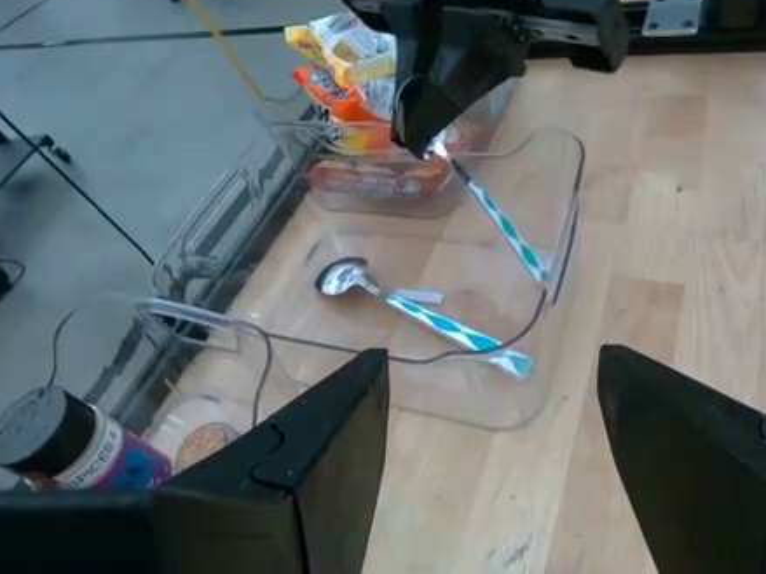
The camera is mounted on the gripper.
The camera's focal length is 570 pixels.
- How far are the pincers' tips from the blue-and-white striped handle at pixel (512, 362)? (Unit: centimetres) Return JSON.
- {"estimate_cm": 27.0}
